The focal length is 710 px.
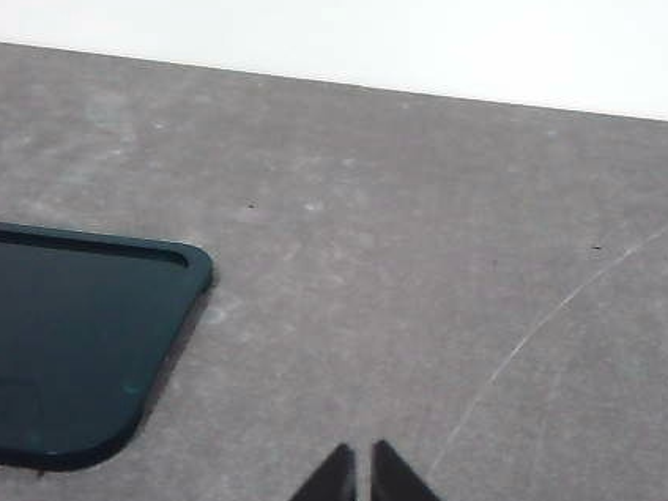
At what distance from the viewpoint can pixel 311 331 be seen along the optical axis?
1.153 feet

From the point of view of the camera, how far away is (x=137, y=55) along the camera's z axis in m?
0.720

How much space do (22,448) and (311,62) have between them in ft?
1.700

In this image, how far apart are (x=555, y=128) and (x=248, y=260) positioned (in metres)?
0.374

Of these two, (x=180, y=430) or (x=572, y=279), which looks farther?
(x=572, y=279)

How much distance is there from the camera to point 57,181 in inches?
18.62

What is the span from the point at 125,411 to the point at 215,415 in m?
0.036

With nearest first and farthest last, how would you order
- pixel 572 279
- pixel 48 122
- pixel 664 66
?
pixel 572 279
pixel 48 122
pixel 664 66

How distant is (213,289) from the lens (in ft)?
1.240

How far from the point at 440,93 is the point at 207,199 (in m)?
0.324

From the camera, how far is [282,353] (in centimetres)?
33.4

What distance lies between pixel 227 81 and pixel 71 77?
13.7cm

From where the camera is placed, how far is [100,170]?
493 mm

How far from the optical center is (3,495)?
9.89 inches

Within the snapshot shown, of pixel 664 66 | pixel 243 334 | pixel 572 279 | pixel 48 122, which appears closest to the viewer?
pixel 243 334

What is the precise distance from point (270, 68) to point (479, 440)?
0.507 m

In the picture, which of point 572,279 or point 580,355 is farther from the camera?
point 572,279

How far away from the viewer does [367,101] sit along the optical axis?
674mm

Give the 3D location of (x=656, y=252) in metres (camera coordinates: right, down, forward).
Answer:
(0.209, 0.002, 0.455)

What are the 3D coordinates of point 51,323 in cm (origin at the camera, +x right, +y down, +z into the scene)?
(-13.1, 3.4, 33.4)

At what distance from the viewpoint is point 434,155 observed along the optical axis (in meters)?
0.572

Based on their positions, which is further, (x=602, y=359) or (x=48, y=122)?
(x=48, y=122)

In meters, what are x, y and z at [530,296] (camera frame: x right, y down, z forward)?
(0.111, 0.026, 0.396)
